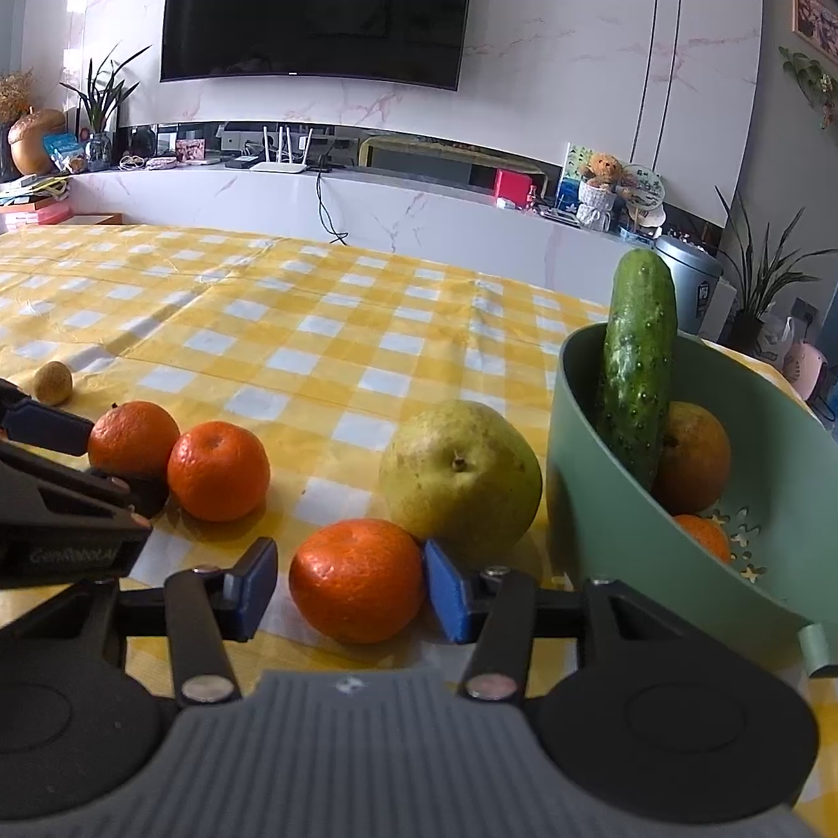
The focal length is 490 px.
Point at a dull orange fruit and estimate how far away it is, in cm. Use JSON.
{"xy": [356, 574], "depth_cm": 14.5}
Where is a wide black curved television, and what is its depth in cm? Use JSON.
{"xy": [410, 42], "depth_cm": 126.9}
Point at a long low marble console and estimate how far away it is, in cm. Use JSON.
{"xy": [449, 225], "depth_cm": 151.6}
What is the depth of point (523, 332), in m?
0.39
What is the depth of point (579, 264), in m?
1.47
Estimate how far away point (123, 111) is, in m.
1.69
